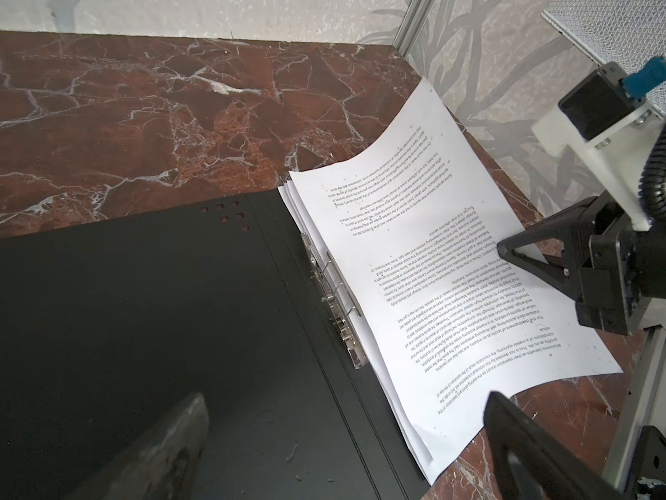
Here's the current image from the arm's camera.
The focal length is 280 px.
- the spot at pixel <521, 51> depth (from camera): 495 millimeters
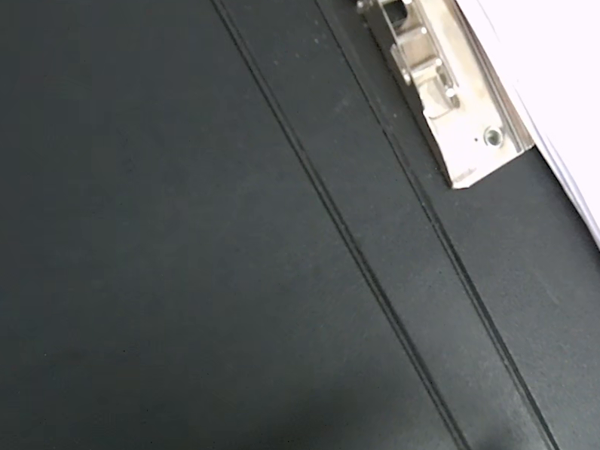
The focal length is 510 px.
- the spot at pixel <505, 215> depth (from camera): 119 millimeters
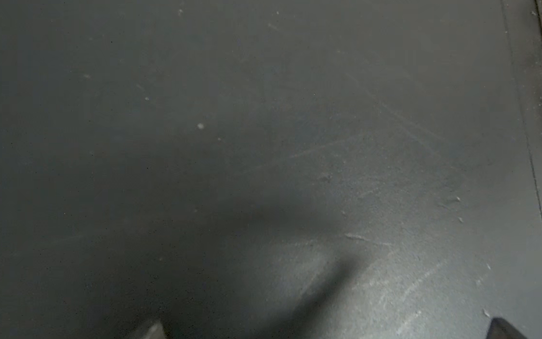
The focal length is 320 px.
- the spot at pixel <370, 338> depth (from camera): 122 millimeters
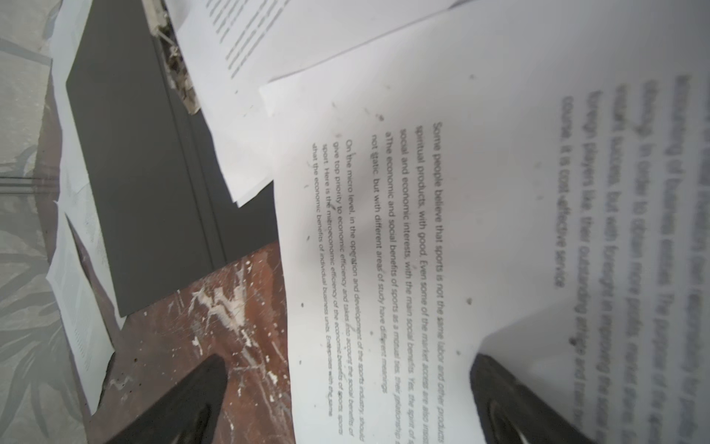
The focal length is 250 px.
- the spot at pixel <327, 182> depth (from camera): 124 millimeters
